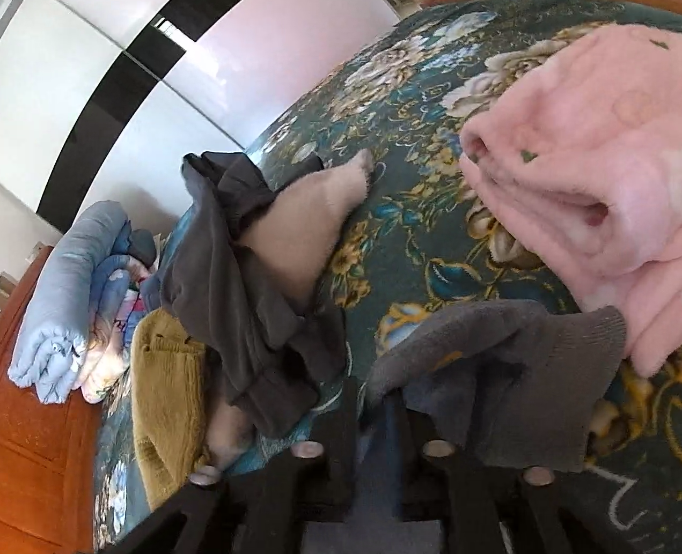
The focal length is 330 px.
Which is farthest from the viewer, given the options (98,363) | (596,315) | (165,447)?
(98,363)

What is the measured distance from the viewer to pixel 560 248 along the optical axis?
153 millimetres

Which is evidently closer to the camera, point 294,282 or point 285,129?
point 294,282

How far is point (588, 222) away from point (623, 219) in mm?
36

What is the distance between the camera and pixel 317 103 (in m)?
0.89

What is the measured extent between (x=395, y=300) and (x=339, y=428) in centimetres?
19.9

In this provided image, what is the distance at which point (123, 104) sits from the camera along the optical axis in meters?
1.21

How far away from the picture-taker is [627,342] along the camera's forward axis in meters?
0.11

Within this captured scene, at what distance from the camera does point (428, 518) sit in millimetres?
60

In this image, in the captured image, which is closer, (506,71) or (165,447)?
(165,447)

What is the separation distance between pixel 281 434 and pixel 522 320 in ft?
0.81

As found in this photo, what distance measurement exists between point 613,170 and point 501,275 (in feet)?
0.44

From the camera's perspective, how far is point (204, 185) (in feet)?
1.41

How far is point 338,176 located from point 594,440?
1.263 feet

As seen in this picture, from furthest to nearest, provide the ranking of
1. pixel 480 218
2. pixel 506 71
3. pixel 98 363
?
1. pixel 98 363
2. pixel 506 71
3. pixel 480 218

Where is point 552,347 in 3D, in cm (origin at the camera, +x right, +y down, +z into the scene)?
(9.3, 3.0, 12.1)

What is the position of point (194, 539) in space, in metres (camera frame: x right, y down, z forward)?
(-0.031, 0.052, 0.046)

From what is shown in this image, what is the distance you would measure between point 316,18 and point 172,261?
1.39 meters

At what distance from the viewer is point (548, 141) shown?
0.15 meters

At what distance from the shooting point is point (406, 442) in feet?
0.26

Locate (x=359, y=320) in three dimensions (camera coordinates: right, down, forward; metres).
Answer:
(0.017, 0.039, 0.298)

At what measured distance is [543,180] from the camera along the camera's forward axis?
13.0cm

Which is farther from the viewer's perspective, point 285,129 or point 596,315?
point 285,129
